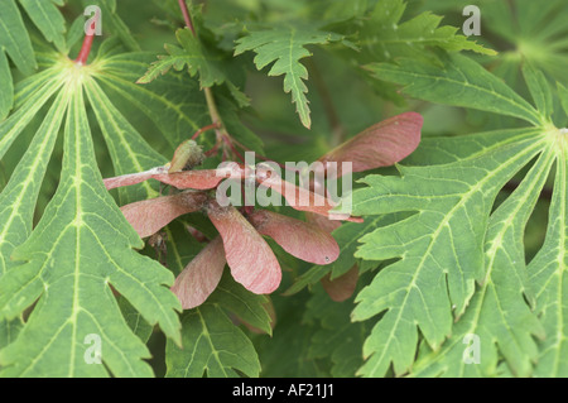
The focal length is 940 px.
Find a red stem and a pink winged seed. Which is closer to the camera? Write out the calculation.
Red stem: pixel (86, 46), depth ≈ 20.0 cm
Pink winged seed: pixel (178, 177), depth ≈ 17.1 cm
Comparison: 17.1 < 20.0
Closer: pink winged seed
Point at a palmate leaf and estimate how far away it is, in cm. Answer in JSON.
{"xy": [287, 58], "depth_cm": 17.9}
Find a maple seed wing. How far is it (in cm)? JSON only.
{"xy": [379, 144], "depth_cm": 18.9}
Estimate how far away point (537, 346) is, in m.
0.165
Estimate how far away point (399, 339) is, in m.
0.166
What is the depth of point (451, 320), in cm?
16.8
